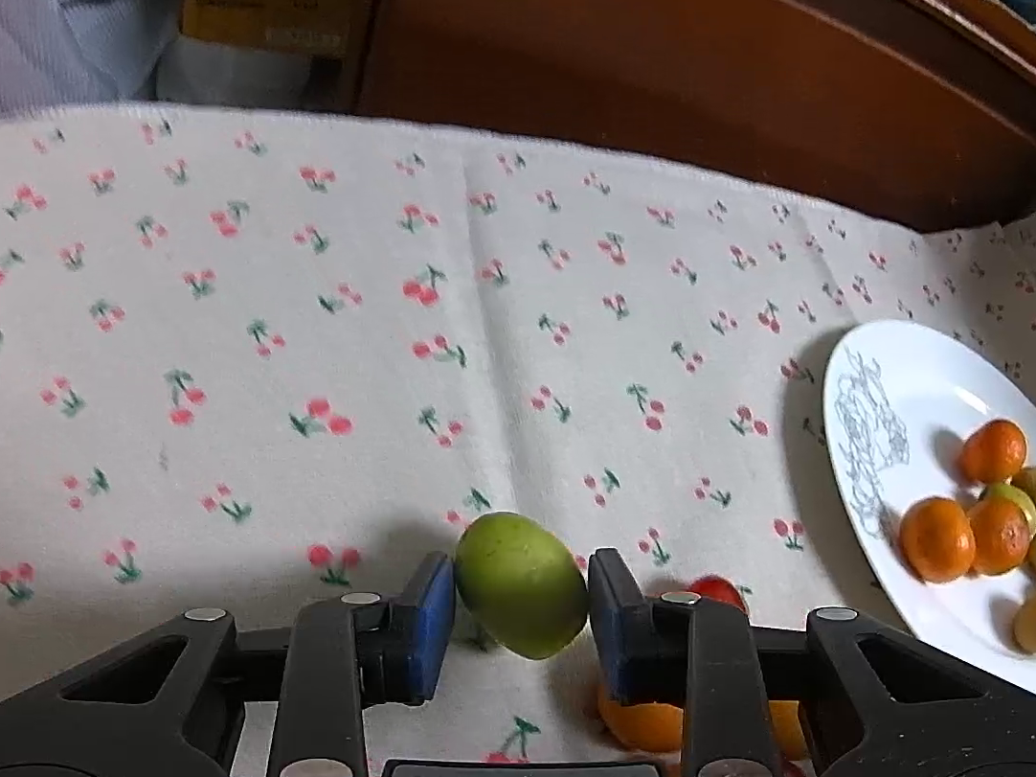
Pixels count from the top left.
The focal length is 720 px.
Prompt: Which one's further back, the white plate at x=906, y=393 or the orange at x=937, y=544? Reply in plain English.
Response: Depth comparison of the white plate at x=906, y=393 and the orange at x=937, y=544: the farther is the white plate.

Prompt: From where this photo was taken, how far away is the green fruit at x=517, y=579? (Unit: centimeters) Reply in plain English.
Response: The green fruit at x=517, y=579 lies at roughly 14 cm from the camera.

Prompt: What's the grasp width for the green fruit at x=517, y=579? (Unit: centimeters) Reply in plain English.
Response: To grasp the green fruit at x=517, y=579, the gripper must open about 3 cm.

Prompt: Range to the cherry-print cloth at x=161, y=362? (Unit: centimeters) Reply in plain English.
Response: The camera is separated from the cherry-print cloth at x=161, y=362 by 20 cm.

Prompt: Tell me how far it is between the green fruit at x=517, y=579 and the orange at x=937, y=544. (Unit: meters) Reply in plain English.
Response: The green fruit at x=517, y=579 and the orange at x=937, y=544 are 0.17 m apart.

